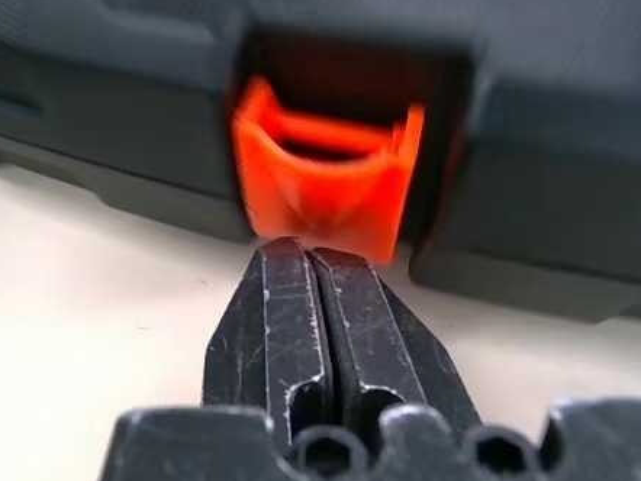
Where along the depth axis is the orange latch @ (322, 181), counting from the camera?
8 centimeters.
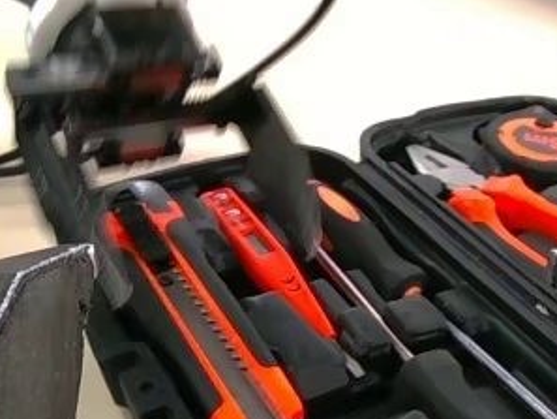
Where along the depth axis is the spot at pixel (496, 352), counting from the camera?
26 centimeters.
